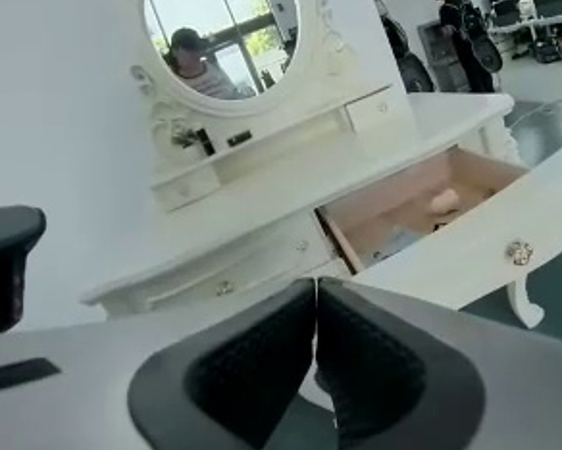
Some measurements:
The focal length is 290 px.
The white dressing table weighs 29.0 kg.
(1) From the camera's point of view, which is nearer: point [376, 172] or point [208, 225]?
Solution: point [376, 172]
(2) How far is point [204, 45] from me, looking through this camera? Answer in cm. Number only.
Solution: 72.0
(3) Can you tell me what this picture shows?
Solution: A robot gripper is in front of a white dressing table with an oval mirror and an open drawer, in a bright room with more equipment in the background.
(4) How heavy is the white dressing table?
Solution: The white dressing table weighs 29.0 kg.
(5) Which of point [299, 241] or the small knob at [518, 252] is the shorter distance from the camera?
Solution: small knob at [518, 252]
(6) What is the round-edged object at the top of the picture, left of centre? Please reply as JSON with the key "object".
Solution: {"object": "mirror"}
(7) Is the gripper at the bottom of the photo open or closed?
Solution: The gripper looks closed, with its two dark fingertips meeting.
